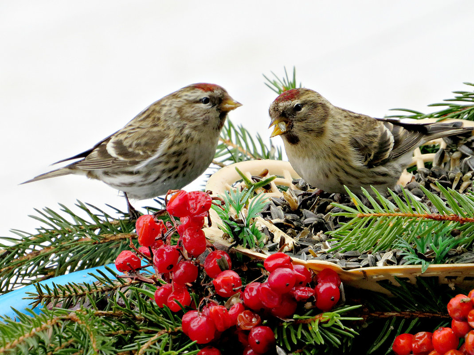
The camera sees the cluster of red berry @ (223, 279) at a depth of 350 mm.
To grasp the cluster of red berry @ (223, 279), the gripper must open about 98 mm.
